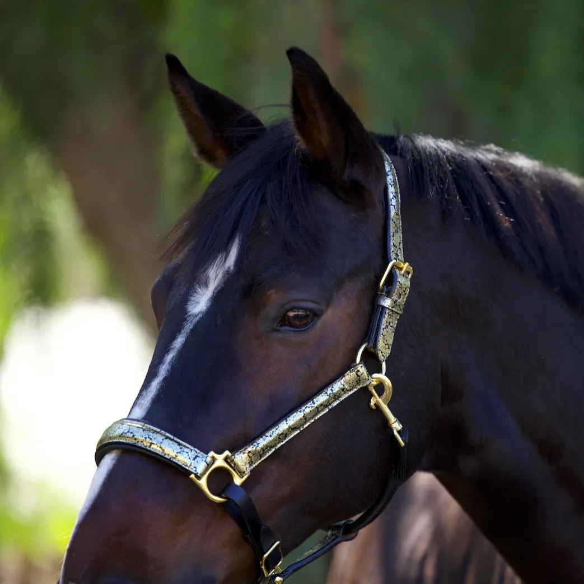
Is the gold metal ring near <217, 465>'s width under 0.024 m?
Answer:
nope
